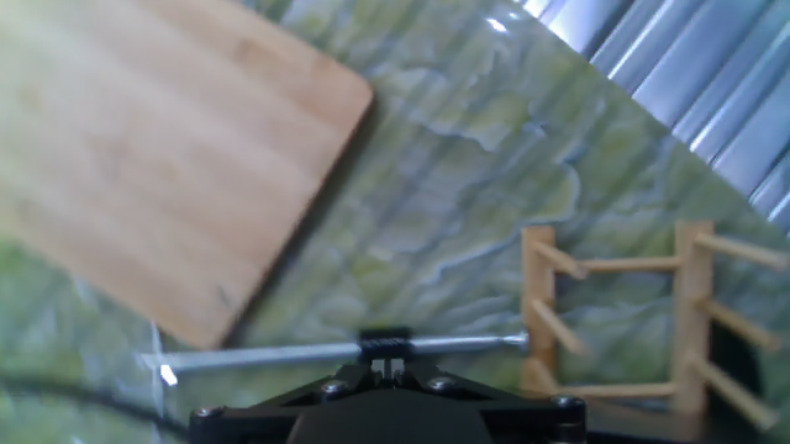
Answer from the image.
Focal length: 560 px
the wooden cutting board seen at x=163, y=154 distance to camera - 403 millimetres
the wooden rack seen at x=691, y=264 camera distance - 399 millimetres
